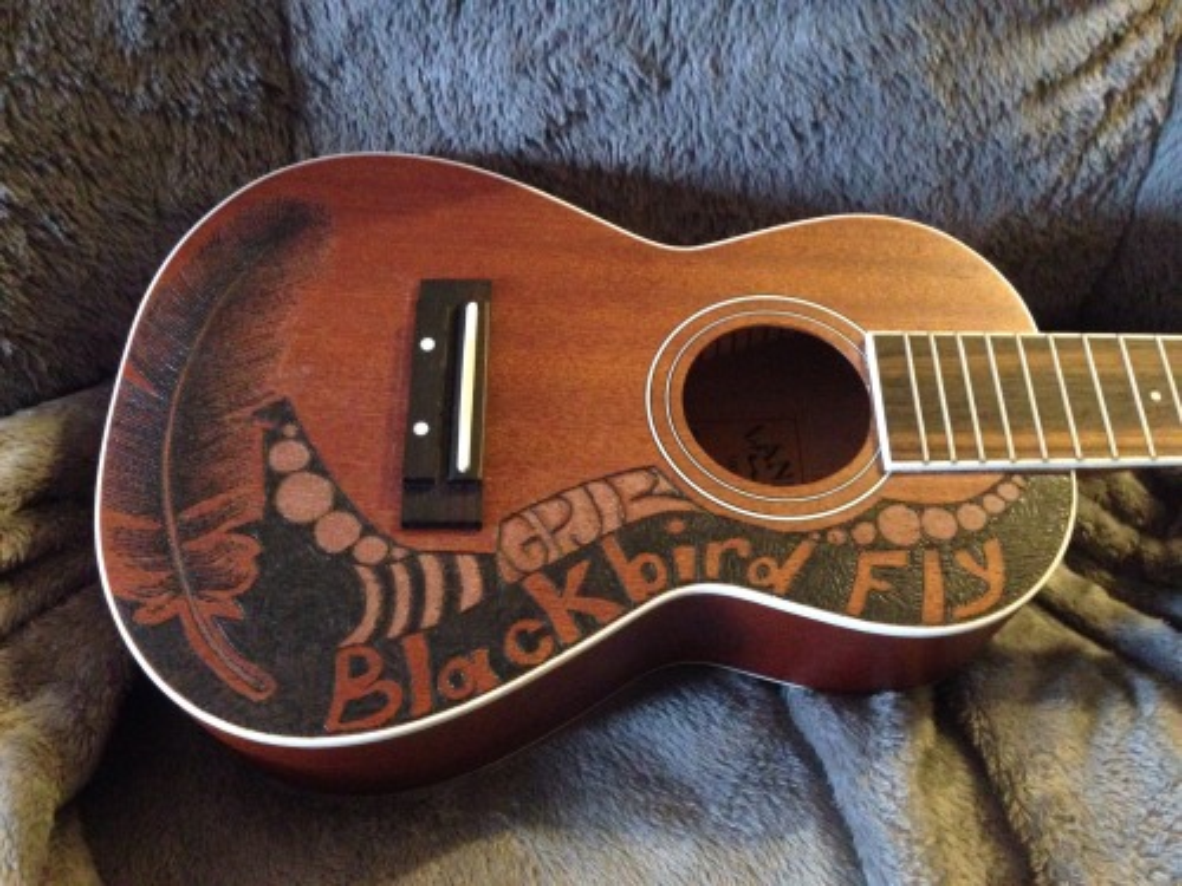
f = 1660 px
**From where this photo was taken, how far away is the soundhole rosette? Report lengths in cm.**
56.5 cm

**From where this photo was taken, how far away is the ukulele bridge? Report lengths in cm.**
51.2 cm

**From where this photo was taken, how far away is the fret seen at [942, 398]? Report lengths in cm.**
51.4 cm

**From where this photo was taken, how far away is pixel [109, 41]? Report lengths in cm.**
51.2 cm

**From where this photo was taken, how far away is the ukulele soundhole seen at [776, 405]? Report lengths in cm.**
56.4 cm

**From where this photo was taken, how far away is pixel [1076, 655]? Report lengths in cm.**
53.2 cm

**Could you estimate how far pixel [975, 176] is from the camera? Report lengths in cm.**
55.2 cm

